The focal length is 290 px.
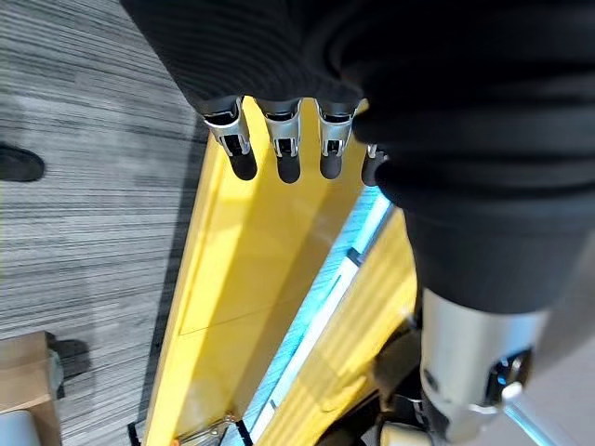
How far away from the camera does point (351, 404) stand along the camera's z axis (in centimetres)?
51.2

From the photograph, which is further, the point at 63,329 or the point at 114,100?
the point at 63,329

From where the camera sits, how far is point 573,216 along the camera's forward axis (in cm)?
5.4

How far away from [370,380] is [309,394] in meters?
0.153

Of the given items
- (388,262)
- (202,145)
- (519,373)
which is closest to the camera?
(519,373)

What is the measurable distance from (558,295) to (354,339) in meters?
0.269

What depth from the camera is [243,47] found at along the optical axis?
69mm

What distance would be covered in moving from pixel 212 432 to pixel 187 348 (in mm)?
683

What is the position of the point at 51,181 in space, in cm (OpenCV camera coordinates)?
(-55.1, -13.0, 64.0)

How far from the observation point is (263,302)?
98.3 cm

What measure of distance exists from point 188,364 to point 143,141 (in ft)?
2.206

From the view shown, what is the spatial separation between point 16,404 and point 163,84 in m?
0.823

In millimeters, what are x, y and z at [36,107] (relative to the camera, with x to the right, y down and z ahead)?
(-508, -255, 552)

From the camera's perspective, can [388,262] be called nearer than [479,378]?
No

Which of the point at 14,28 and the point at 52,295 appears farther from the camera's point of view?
the point at 52,295

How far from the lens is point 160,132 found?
71.3 centimetres

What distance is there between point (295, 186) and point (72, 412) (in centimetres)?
120.6

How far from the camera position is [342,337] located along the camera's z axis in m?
0.333

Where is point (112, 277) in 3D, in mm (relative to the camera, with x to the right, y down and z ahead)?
(-565, 108, 865)

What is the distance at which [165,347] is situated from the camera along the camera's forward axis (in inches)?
33.71

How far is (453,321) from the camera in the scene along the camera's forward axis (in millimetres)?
84

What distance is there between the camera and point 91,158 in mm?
658

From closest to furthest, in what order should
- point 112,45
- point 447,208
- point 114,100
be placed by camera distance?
1. point 447,208
2. point 112,45
3. point 114,100
